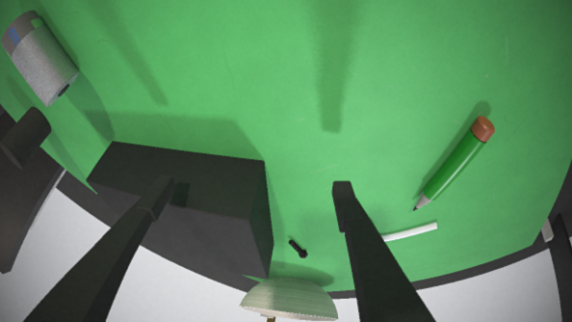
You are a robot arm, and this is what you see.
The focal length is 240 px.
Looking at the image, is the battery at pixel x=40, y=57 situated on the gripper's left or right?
left

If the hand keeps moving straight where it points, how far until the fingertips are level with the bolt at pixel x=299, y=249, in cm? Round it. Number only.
7

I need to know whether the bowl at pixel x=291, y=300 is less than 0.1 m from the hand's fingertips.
no

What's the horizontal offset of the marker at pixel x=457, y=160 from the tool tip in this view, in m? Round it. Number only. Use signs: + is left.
-0.12

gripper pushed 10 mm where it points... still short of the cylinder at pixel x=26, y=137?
yes

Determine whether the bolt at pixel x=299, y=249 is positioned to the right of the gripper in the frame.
yes

